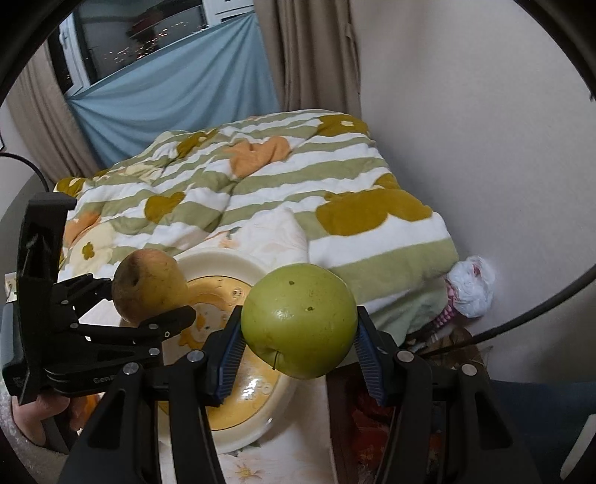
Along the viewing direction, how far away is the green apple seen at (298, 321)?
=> About 0.087 m
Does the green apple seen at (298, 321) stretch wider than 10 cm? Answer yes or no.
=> No
